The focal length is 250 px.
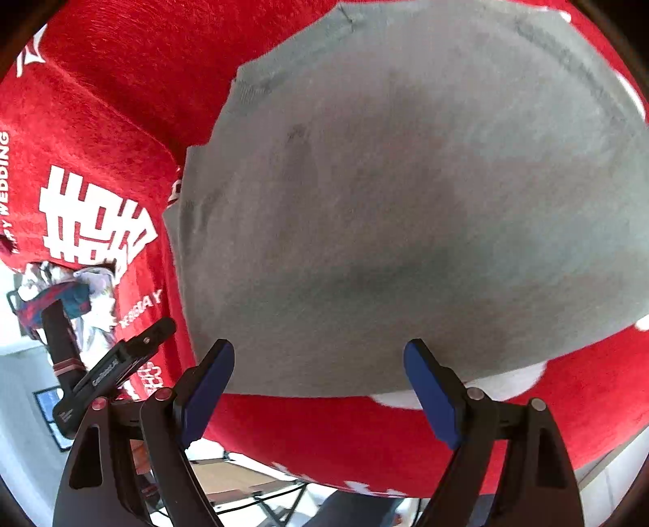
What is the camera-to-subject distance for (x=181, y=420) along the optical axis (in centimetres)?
6.0

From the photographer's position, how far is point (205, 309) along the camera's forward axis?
0.786ft

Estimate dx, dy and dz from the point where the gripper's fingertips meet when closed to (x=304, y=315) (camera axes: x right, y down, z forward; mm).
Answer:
(-13, -6, 47)

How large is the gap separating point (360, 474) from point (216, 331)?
200 millimetres

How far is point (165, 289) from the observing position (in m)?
0.38

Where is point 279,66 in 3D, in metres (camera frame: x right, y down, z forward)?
(-0.040, -0.201, 0.180)

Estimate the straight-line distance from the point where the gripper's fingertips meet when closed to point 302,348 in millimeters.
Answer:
54

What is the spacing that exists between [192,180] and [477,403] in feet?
0.98

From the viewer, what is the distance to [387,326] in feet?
0.47

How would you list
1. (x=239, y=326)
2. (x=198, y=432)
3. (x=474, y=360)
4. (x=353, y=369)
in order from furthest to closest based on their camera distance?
(x=239, y=326) → (x=353, y=369) → (x=474, y=360) → (x=198, y=432)

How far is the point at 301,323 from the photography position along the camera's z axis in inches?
7.00

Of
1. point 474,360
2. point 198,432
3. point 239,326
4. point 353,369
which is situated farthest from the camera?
point 239,326

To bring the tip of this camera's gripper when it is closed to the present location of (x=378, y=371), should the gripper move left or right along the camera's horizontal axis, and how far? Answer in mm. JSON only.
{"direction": "right", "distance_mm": 35}

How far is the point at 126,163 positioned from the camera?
0.26 meters

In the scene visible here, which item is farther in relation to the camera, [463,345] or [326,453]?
[326,453]

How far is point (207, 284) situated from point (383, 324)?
0.18 m

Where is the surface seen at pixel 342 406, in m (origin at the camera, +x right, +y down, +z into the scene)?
(0.017, 0.108, 0.180)

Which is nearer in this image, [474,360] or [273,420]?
[474,360]

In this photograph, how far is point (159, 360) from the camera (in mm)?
386

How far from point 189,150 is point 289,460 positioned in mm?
369

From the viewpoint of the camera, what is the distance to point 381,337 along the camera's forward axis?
14.5 cm

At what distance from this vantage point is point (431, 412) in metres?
0.08

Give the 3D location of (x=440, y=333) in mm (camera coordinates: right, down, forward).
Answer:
(66, 34, 124)

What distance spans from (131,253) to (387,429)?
59.5cm

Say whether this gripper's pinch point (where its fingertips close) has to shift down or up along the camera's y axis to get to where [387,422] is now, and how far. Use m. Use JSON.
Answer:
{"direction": "down", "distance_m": 0.077}

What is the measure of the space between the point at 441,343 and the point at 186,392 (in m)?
0.12

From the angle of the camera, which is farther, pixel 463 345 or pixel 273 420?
pixel 273 420
